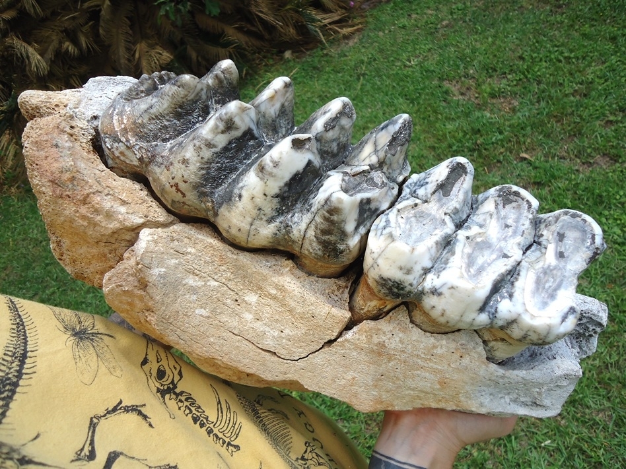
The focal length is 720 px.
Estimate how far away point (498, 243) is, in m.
0.37
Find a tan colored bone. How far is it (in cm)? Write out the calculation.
Location: (234, 280)
Edges: (35, 193), (551, 415)
Size in pixels = √((551 − 35)² + (415 − 193)²) = 562 px
Real size ≈ 32.0 cm
Depth = focal length × real size / size in pixels = 720 × 32.0 / 562 = 41.0 cm
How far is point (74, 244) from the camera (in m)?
0.43
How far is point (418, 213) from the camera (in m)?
0.38
